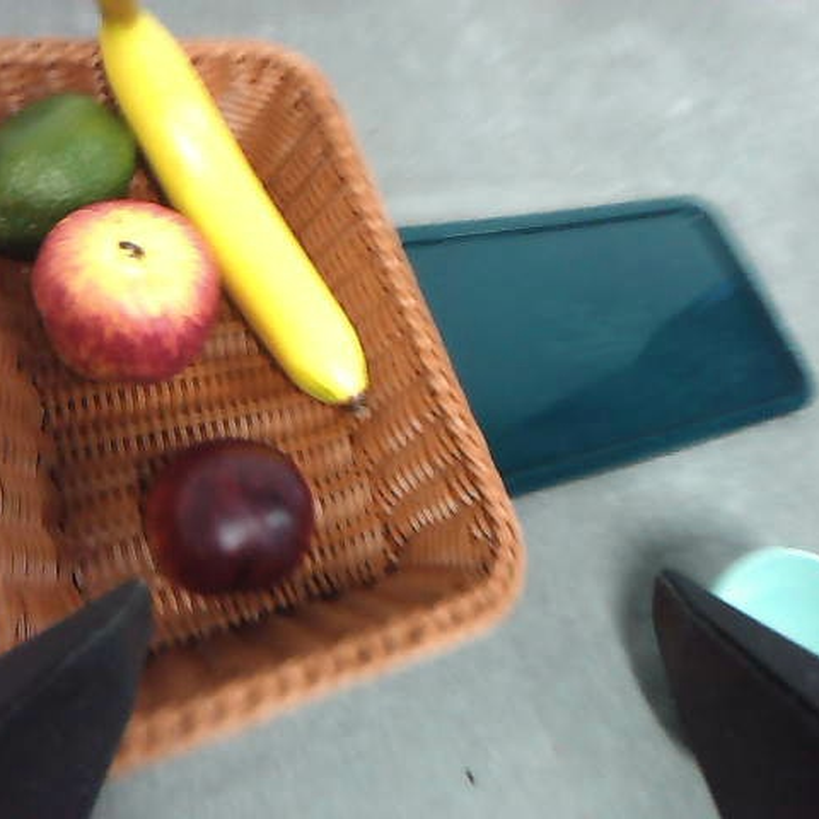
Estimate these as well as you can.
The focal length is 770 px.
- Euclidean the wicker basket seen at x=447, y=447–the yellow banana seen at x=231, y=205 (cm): 14.3
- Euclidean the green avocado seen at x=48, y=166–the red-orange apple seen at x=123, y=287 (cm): 7.1
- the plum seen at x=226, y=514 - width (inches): 2.4
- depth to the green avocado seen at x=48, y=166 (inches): 12.3
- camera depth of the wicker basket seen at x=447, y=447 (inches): 12.9
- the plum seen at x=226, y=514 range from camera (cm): 27.2
